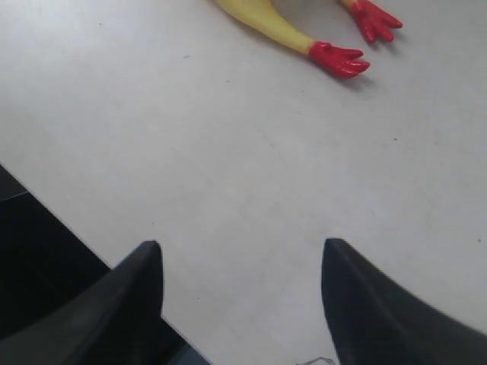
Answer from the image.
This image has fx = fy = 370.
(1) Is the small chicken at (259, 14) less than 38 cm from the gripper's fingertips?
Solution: yep
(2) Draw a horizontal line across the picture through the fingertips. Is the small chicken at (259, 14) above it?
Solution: yep
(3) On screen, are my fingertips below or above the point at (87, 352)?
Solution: above
